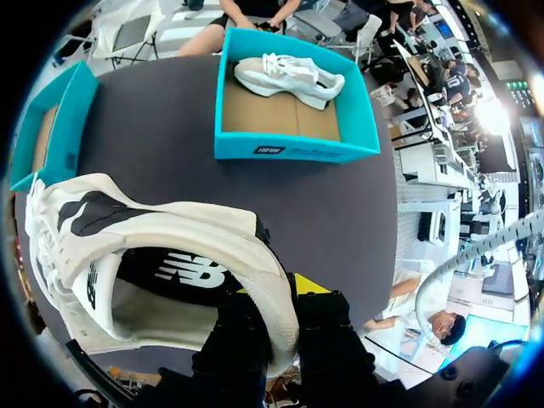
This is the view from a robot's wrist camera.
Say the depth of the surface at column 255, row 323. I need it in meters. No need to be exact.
Approximately 0.07 m.
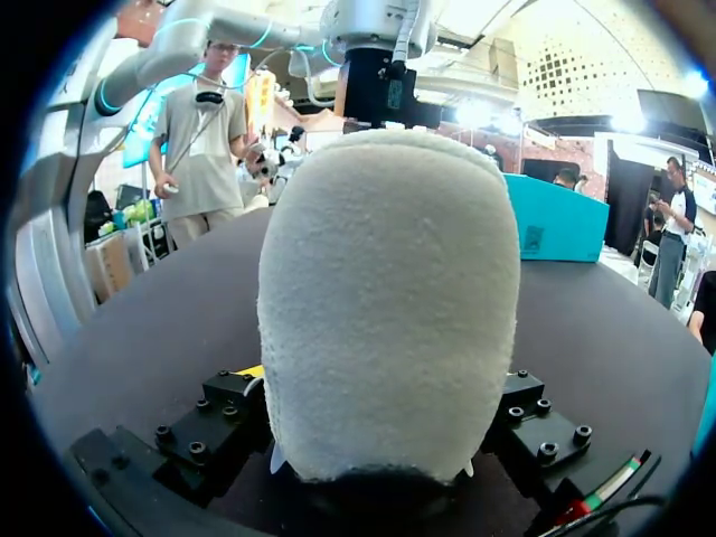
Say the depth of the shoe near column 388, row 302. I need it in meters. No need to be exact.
Approximately 0.05 m.
